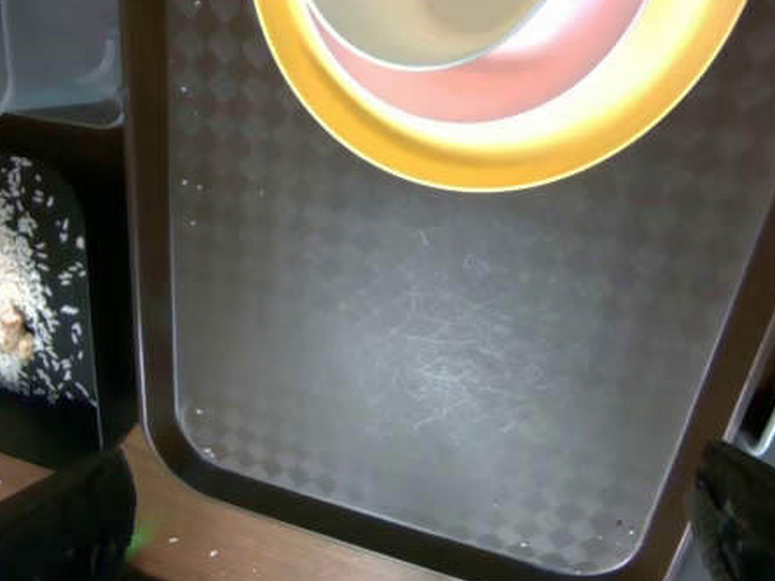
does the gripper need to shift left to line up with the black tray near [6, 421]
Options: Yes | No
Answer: Yes
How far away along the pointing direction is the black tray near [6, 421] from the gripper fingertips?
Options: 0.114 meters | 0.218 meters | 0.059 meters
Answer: 0.218 meters
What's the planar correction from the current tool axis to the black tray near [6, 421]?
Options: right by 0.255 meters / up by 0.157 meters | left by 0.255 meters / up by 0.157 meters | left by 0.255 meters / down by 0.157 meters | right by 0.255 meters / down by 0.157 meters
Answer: left by 0.255 meters / down by 0.157 meters
